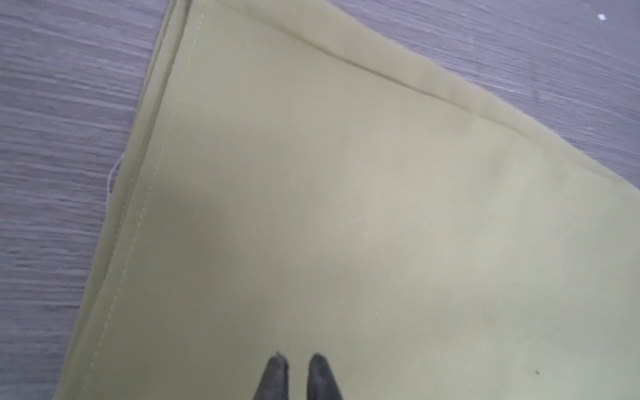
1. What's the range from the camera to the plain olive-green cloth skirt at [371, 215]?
about 16.1 cm
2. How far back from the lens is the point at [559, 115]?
about 26.5 cm
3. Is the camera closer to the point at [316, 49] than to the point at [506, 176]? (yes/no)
yes
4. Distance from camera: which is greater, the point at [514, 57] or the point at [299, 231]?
the point at [514, 57]
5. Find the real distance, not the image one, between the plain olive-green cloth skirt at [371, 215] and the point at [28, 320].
about 14.9 cm
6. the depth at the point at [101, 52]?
about 14.3 cm
